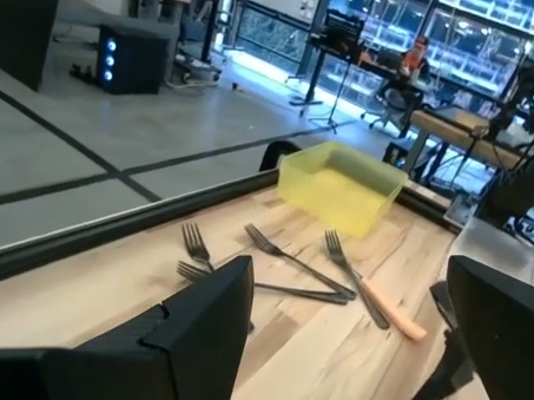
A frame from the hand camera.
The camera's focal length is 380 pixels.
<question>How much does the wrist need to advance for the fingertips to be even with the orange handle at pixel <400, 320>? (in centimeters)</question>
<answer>29.6 cm.</answer>
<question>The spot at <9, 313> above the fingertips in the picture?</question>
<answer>No.</answer>
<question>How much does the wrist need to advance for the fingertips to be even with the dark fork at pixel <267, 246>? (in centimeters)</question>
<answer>37.7 cm.</answer>
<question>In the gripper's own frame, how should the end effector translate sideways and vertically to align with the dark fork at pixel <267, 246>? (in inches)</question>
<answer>3.1 in to the left / 6.8 in down.</answer>
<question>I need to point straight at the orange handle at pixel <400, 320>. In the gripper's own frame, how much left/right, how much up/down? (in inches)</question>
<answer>3.6 in to the right / 9.3 in down.</answer>
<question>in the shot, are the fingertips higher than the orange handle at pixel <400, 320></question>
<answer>Yes.</answer>
